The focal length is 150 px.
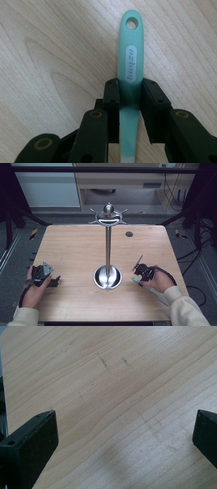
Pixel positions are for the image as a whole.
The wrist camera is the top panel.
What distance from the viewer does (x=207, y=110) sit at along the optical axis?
0.107 m

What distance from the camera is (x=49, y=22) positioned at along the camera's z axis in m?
0.103

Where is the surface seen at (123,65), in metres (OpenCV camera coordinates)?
(0.009, -0.009, 0.085)

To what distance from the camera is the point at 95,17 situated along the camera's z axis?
10.0cm

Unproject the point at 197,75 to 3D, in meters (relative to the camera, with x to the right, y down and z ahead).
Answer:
(0.065, -0.005, 0.103)

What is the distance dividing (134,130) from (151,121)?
2.2cm

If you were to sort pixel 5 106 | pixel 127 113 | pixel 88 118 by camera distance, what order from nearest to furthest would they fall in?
pixel 88 118, pixel 127 113, pixel 5 106

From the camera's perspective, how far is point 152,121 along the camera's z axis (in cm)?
7.2

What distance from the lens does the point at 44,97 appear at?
114mm

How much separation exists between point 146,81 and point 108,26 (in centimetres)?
4.7

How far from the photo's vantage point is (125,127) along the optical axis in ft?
0.303

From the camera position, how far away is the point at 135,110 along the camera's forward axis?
9.0 centimetres

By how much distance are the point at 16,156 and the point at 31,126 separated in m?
0.031

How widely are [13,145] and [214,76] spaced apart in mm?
166

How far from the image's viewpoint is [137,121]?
0.091m

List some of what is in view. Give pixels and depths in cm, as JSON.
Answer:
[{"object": "teal utensil handle", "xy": [129, 51], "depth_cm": 8.2}]

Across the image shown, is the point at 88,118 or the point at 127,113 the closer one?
the point at 88,118

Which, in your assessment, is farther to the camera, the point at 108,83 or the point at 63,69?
the point at 63,69
